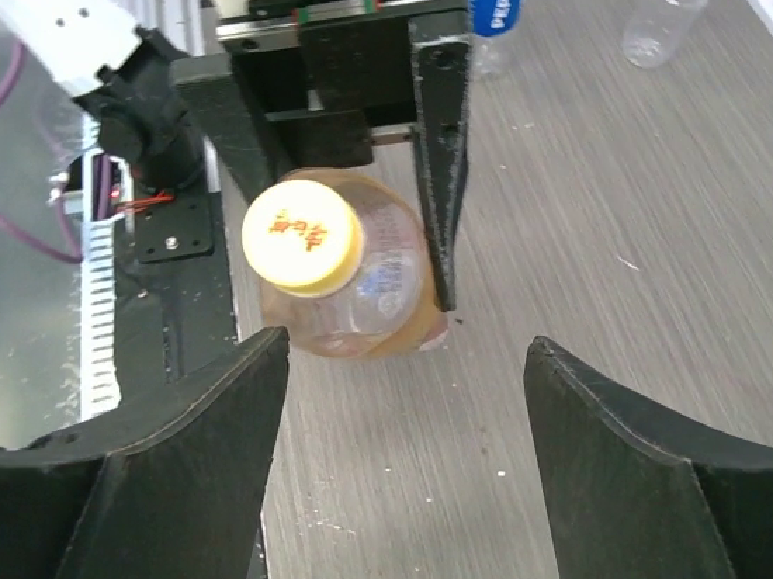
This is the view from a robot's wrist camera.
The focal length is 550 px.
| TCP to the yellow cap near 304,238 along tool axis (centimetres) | 1.8 |
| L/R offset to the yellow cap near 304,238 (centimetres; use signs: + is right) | -2.6 |
